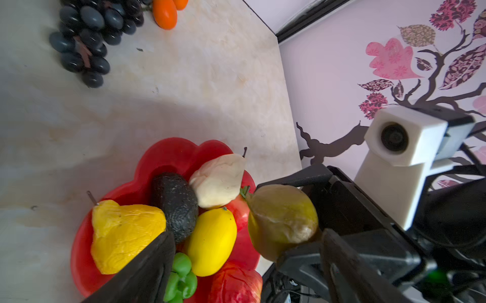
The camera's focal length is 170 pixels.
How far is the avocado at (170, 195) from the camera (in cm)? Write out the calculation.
True span ≈ 7.5 cm
Opposite edges: (157, 175), (193, 230)
Apparent span = √((193 − 157)² + (230 − 175)²) = 66 px
Depth = focal length × true span ÷ apparent span = 170 × 7.5 ÷ 66 = 19.3 cm
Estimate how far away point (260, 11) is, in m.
0.633
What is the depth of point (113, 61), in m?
0.214
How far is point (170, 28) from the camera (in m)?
0.277
